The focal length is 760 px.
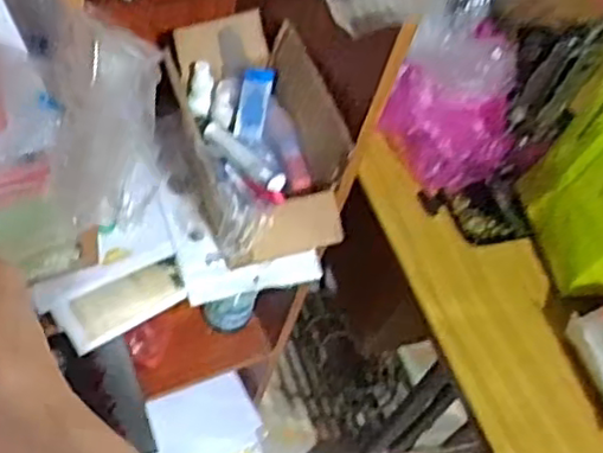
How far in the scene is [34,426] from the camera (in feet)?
0.96

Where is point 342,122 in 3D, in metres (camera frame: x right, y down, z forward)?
(0.033, -0.094, 0.726)

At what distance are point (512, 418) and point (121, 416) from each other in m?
0.47

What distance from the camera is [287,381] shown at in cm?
156.4

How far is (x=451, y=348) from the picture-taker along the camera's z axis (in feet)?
2.59

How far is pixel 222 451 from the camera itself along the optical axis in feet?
4.11

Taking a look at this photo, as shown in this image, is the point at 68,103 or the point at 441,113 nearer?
the point at 68,103

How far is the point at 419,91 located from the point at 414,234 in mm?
153

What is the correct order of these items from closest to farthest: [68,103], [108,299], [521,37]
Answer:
[68,103] → [108,299] → [521,37]

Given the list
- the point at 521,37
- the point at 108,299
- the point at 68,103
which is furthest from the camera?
the point at 521,37

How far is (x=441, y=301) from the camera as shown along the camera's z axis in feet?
2.66

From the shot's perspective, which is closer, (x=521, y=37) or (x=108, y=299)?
(x=108, y=299)

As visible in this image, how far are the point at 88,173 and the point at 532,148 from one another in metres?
0.59

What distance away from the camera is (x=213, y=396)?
4.115 ft

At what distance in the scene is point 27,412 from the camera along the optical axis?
29.4 cm

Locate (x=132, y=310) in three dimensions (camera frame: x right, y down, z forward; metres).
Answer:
(-0.174, 0.086, 0.758)

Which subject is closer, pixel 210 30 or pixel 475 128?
pixel 210 30

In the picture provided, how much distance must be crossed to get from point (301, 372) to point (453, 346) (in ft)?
2.61

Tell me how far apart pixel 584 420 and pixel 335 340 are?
2.617 feet

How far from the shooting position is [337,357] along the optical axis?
1.53 m

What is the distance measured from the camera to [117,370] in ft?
3.13

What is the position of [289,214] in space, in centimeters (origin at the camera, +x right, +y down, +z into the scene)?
(-1.5, -1.1, 76.5)

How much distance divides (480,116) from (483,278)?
0.577ft
